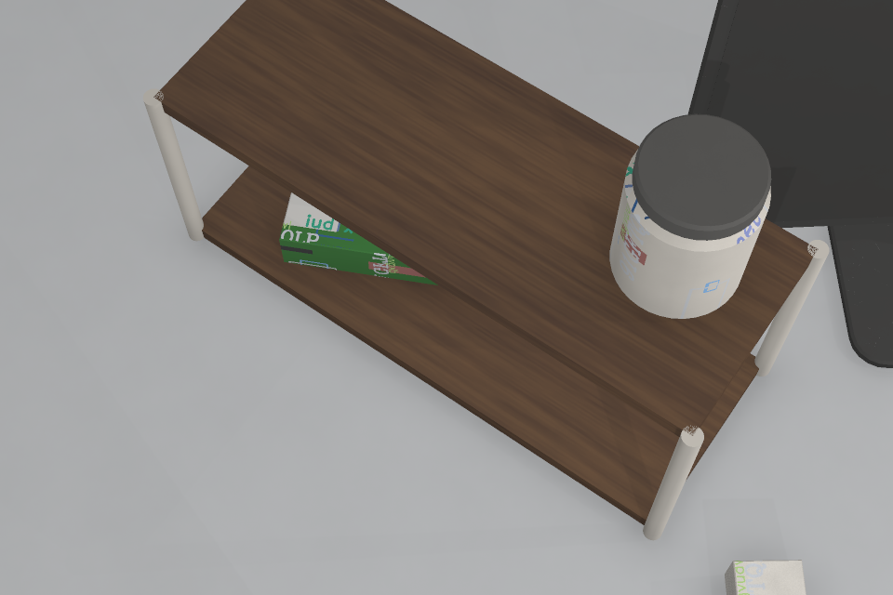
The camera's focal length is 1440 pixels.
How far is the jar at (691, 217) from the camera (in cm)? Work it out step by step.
Real size ~ 8.1 cm
Opposite edges: (621, 194), (756, 239)
Apparent size = sqrt((756 - 621)**2 + (239 - 194)**2) = 142 px
Depth = focal length * real size / apparent size = 1440 * 8.1 / 142 = 82.1 cm
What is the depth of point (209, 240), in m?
1.137
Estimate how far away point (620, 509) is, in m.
1.039
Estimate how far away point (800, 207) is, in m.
1.023
